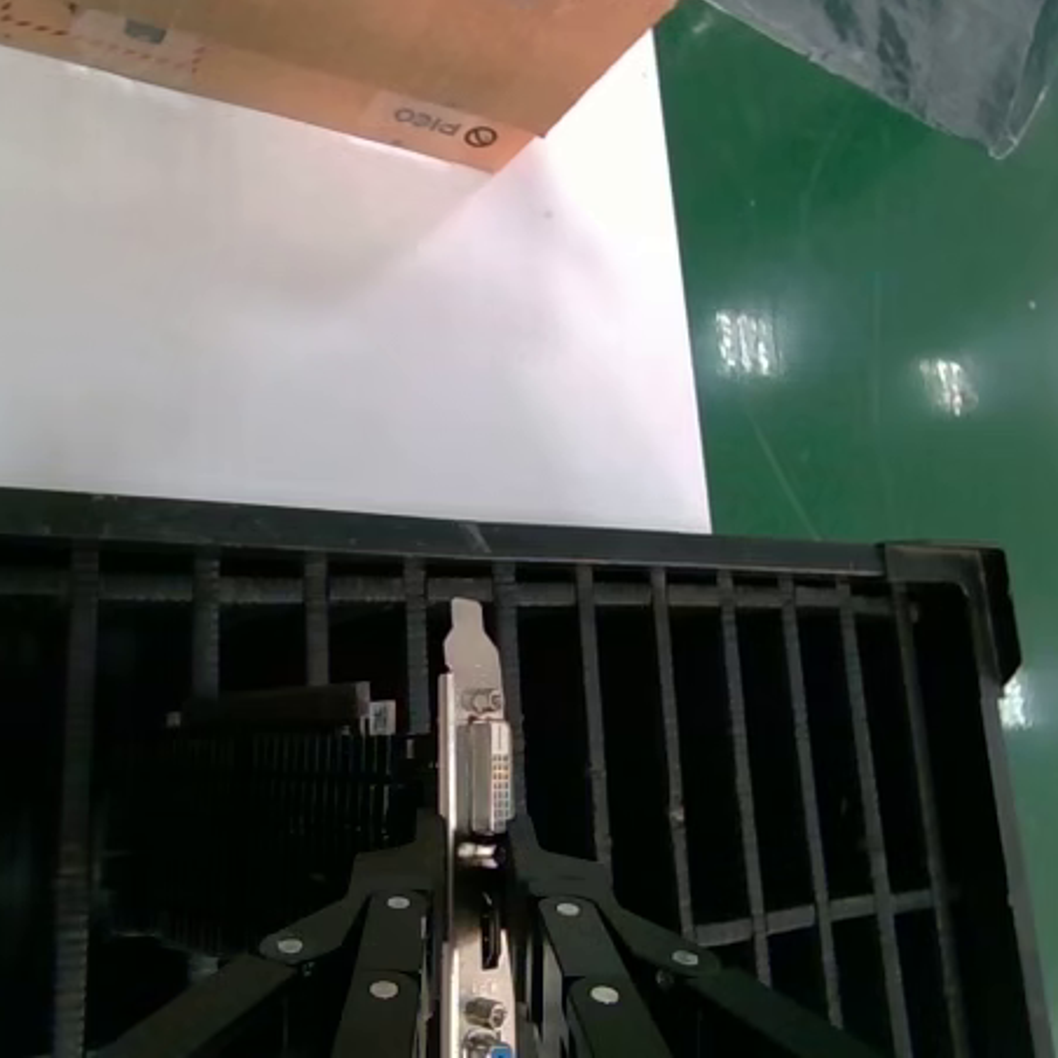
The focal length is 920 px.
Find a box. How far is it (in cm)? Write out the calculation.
Location: (445, 45)
Endpoints: (38, 52), (621, 52)
Apparent span = 621 - 38 = 583 px
True span ≈ 28.4 cm
Depth = focal length · true span / apparent span = 920 · 28.4 / 583 = 44.8 cm
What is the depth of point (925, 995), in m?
0.422
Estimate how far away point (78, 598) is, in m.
0.288
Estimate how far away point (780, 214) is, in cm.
179.4
